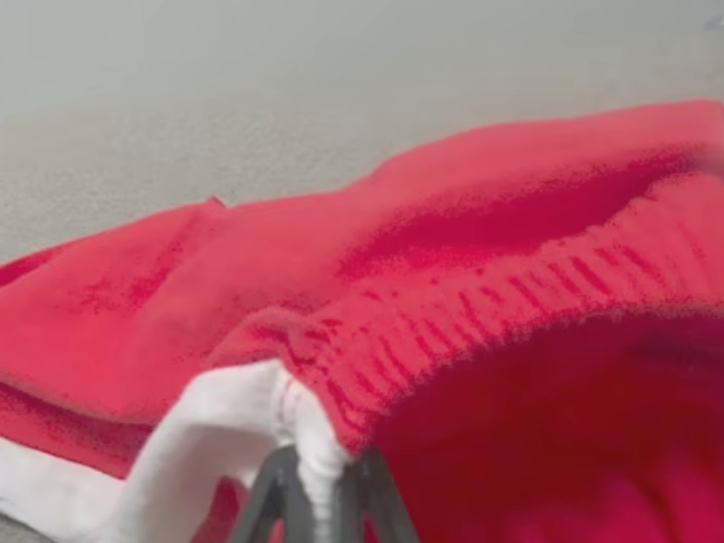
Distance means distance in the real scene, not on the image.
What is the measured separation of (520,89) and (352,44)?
446mm

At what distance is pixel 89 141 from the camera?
1.413ft

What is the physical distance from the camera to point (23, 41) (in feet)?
2.981

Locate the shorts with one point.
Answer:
(606, 397)

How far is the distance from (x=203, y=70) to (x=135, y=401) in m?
0.701

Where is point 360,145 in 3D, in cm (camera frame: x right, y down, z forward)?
(-0.1, -4.7, 32.0)

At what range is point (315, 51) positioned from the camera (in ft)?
2.493

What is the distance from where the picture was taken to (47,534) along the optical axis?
18.6 centimetres

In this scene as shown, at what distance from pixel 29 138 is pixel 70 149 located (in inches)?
2.18

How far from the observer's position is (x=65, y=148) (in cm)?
43.5

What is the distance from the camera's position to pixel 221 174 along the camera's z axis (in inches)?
13.40

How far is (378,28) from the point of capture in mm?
721

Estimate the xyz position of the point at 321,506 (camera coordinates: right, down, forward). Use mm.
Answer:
(-4, 26, 86)

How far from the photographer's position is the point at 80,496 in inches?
7.03
